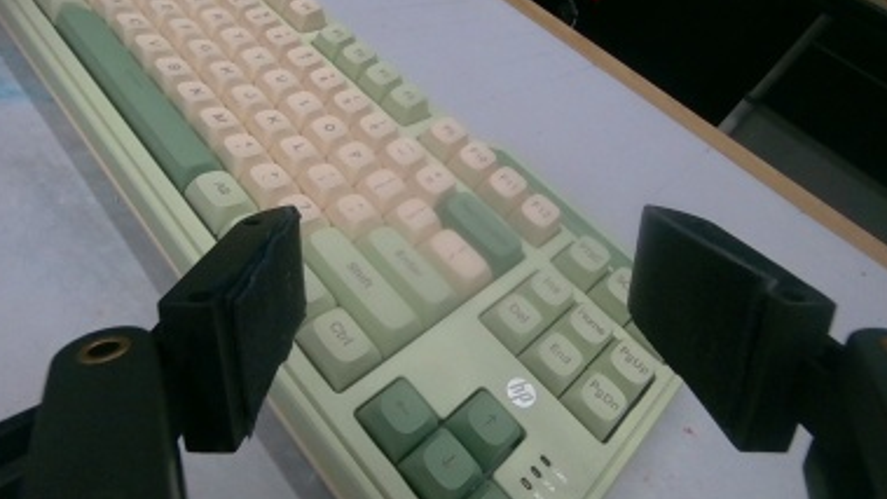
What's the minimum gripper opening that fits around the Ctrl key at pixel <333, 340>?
~17 mm
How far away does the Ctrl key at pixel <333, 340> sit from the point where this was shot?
~154 mm
